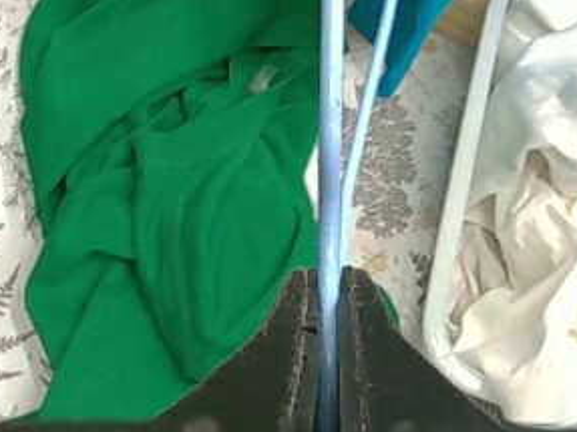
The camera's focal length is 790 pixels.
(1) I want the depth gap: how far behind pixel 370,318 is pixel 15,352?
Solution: ~0.373 m
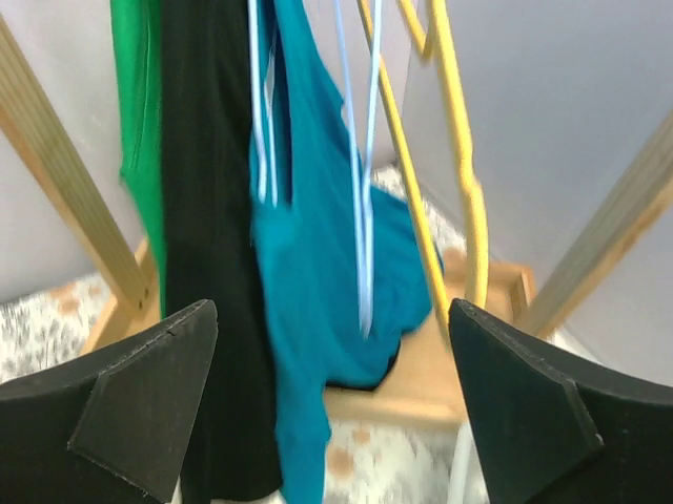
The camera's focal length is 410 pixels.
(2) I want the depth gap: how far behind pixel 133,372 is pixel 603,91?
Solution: ~0.360 m
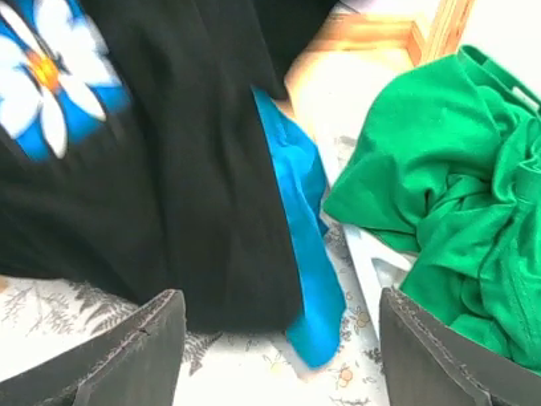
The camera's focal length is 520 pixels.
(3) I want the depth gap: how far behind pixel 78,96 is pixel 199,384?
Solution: ~0.140 m
